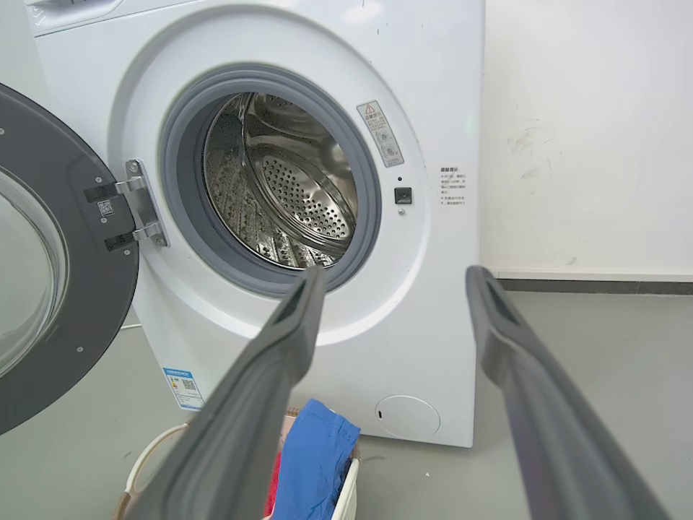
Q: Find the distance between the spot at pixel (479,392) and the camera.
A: 749 millimetres.
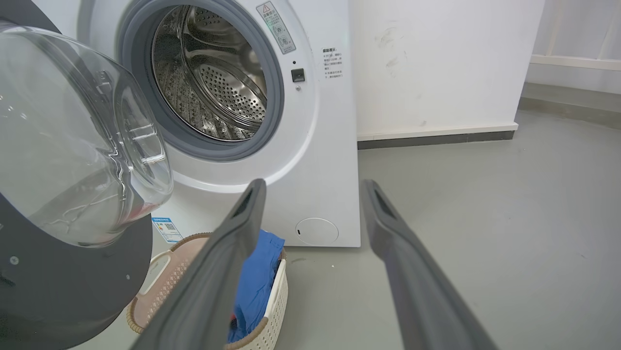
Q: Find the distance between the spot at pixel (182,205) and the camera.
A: 649 millimetres.
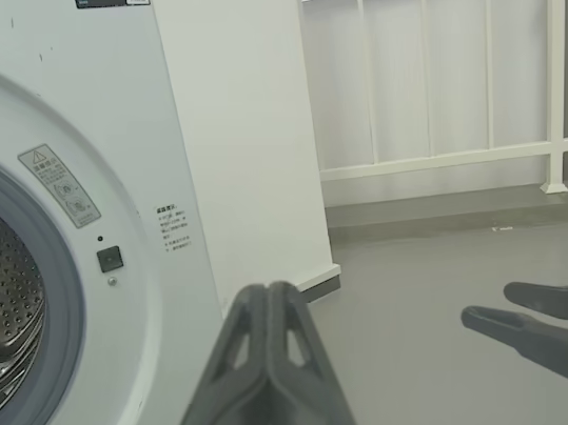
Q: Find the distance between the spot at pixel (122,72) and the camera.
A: 472 millimetres.
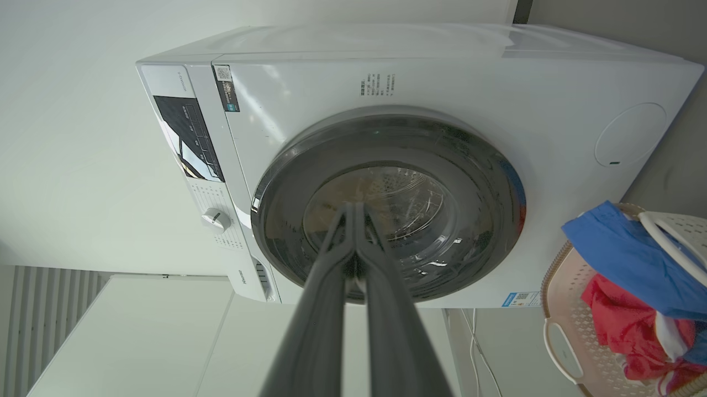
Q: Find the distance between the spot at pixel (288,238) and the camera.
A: 528 millimetres.
